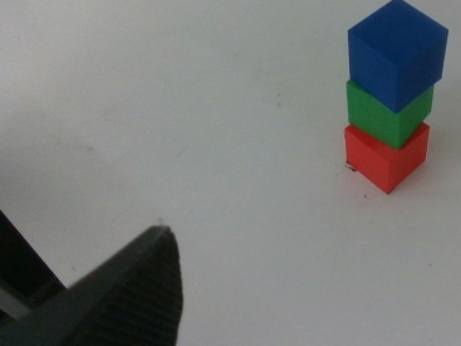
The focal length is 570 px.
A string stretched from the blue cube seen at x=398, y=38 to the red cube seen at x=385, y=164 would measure 0.113 metres.
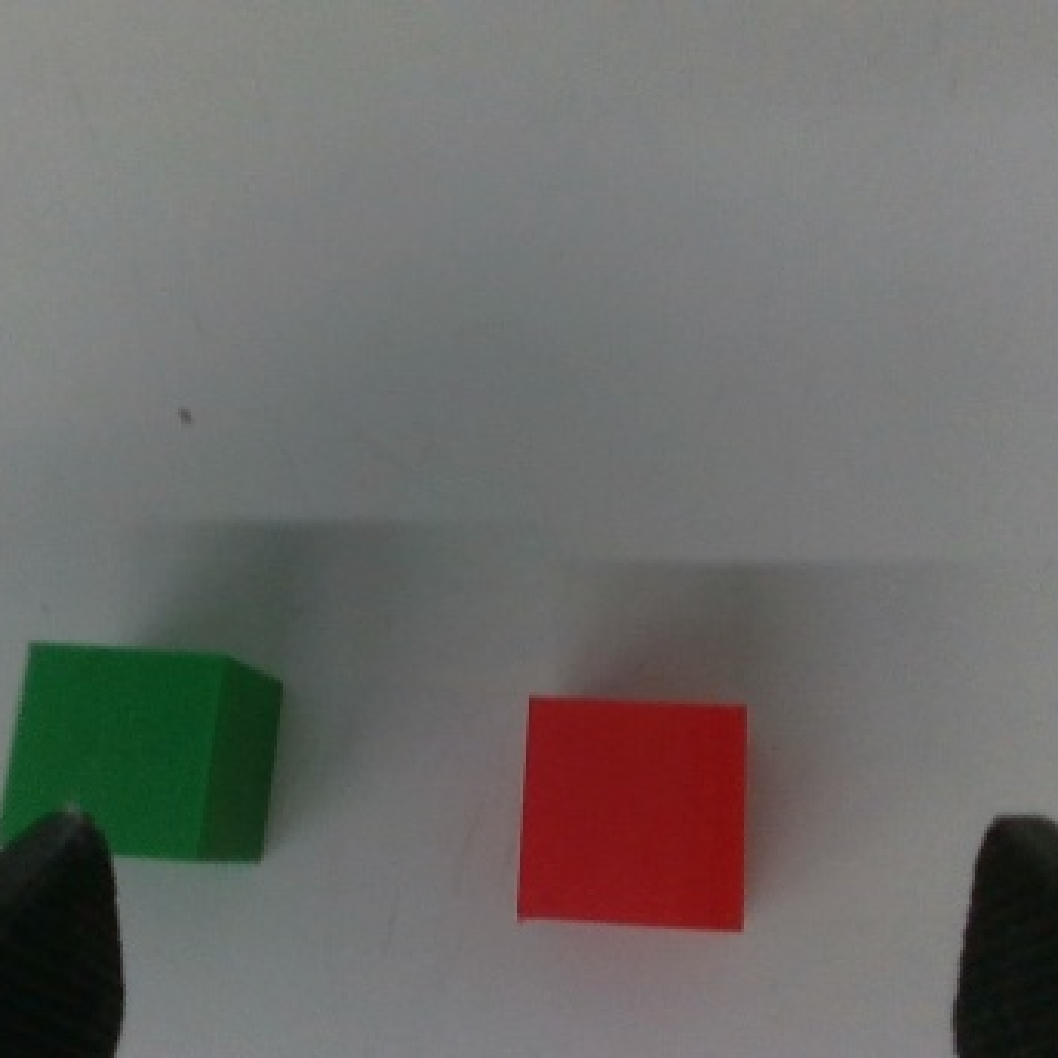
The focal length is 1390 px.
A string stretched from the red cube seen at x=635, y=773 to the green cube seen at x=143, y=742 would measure 0.109 metres.
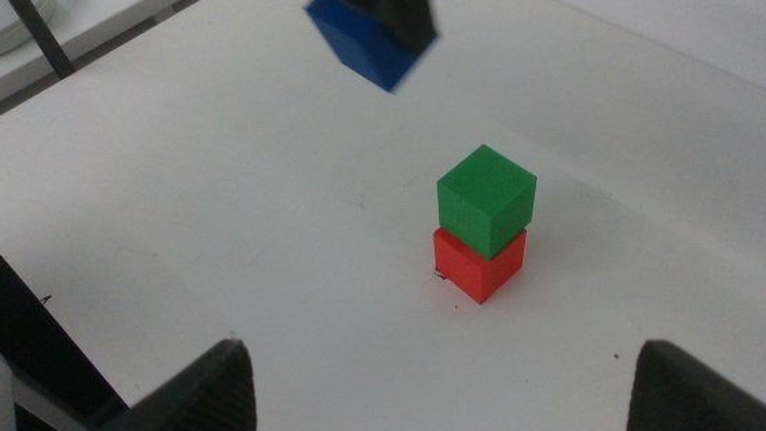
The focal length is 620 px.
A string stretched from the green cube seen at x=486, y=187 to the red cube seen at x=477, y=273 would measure 0.071 metres.
